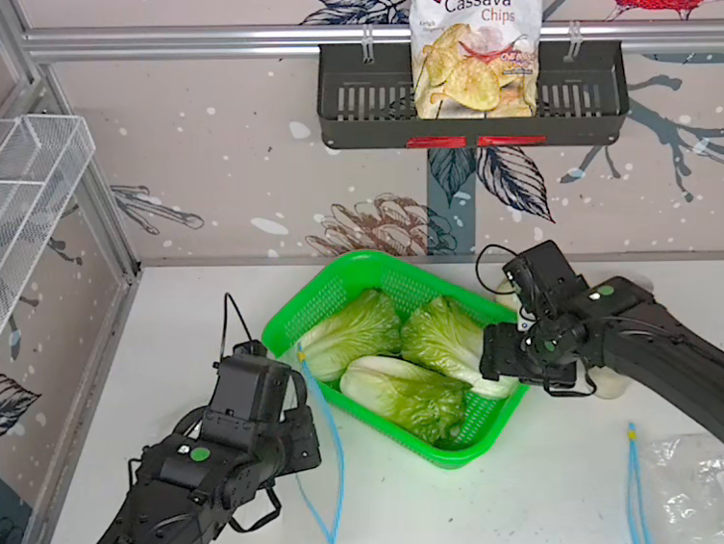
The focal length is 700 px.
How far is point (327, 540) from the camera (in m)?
0.794
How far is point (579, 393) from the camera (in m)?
0.755
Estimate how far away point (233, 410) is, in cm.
62.2
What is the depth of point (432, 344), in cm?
100.0
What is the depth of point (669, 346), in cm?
60.5
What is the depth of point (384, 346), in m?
1.008
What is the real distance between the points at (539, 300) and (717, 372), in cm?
20.9
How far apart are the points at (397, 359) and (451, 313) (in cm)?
10.3
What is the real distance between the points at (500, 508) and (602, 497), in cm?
14.0
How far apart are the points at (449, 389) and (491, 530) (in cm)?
19.2
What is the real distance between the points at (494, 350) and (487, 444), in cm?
13.4
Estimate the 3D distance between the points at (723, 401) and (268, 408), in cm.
39.3
